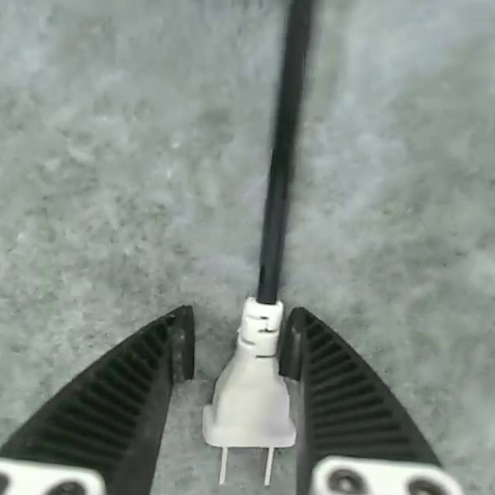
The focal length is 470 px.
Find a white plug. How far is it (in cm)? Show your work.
Position in the image: (247, 415)
Endpoints: (214, 391), (287, 391)
Size in pixels = 287 - 214 = 73 px
Physical size ~ 1.9 cm
Depth = focal length * physical size / size in pixels = 470 * 1.9 / 73 = 12.2 cm
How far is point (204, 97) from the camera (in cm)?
10.2
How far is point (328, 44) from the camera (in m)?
0.101
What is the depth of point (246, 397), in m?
0.119
